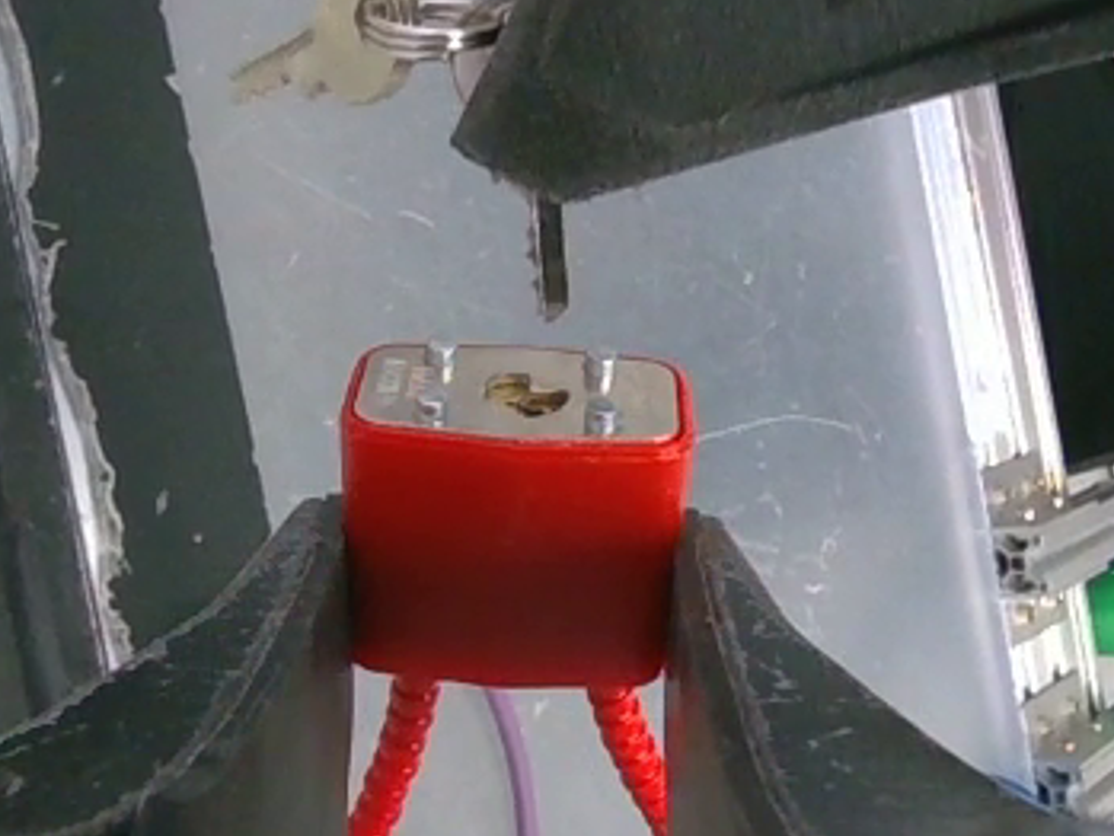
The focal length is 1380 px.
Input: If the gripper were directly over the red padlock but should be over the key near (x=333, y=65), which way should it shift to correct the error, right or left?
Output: left
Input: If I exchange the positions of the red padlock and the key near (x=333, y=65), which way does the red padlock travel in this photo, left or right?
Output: left
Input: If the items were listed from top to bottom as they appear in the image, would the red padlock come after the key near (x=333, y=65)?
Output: yes
